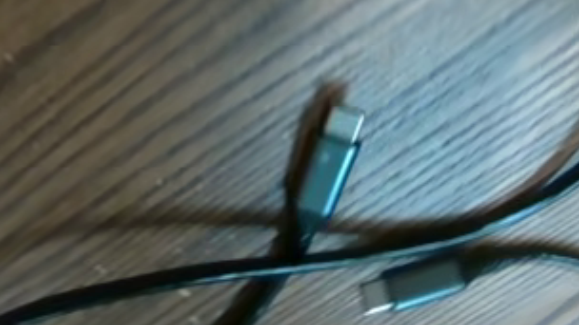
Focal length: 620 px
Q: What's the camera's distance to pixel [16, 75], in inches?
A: 5.1 in.
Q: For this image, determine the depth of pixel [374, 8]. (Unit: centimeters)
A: 13.2 cm.
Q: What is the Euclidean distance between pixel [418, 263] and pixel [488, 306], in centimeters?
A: 3.5 cm.
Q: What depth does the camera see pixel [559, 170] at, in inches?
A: 6.4 in.
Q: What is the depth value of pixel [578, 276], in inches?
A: 7.3 in.
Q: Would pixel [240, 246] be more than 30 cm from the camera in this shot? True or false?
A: False.
